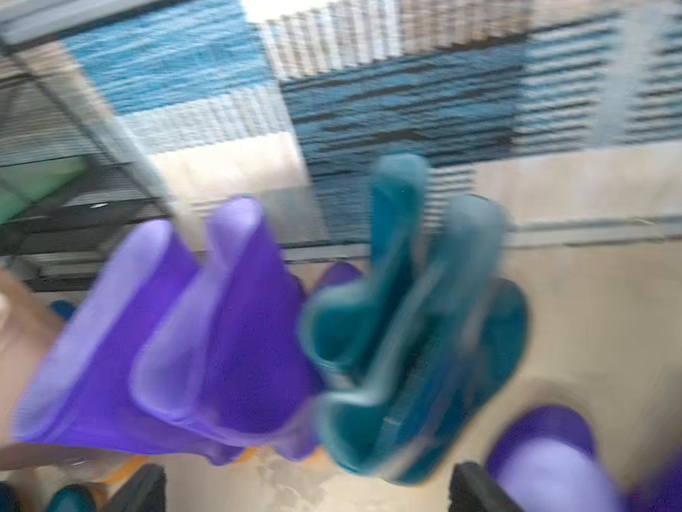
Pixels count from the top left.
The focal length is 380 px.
the depth at the point at column 536, row 109 (inches)? A rough figure will do. Leave out the unit. -> 17
the depth at the point at column 628, row 18 (inches)? A rough figure will do. Leave out the unit. -> 14
the depth at the point at column 122, row 491 (inches)? A rough figure will do. Leave out the unit. -> 3
the depth at the point at column 260, row 52 (inches)? A rough figure will do. Leave out the unit. -> 16
the depth at the point at column 397, row 134 (inches)? A rough figure will do. Leave out the unit. -> 18
the depth at the point at column 384, row 96 (inches)? A rough figure will do. Leave out the unit. -> 17
Estimate how far from the lens the point at column 250, row 162 is. Give it in inches. A rough figure will do. Leave out the unit. -> 20
